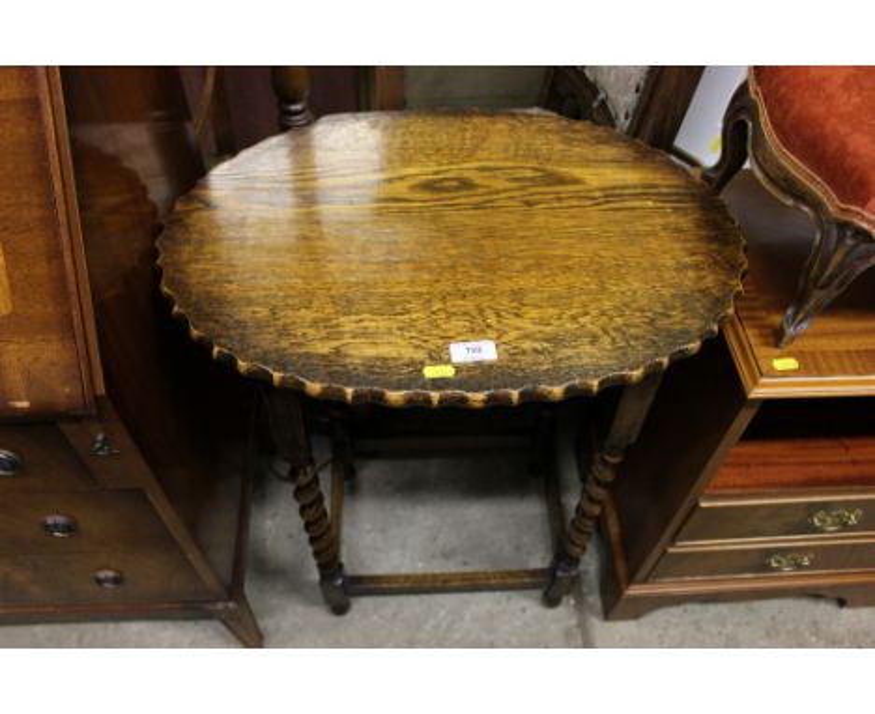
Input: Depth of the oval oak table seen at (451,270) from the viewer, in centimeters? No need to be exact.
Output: Around 121 cm.
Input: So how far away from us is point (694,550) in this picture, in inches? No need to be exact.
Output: Estimated at 59 in.
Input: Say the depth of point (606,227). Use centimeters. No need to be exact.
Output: The depth is 126 cm.
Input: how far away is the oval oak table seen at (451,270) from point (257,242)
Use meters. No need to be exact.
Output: The distance is about 0.24 m.
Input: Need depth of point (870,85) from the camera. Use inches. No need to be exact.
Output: Point (870,85) sits about 46 in away.
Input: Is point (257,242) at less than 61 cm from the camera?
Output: no
